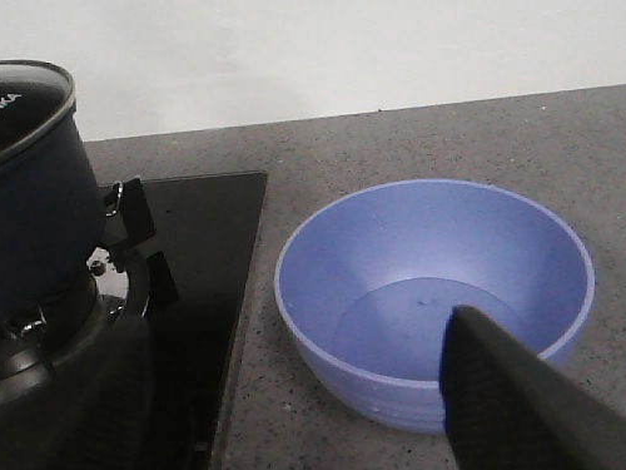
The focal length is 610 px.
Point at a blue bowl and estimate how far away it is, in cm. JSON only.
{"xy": [373, 275], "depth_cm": 37.3}
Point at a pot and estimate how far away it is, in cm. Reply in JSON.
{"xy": [0, 207], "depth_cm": 29.1}
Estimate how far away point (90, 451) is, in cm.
8.4
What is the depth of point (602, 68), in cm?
58.0
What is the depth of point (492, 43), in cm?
56.9
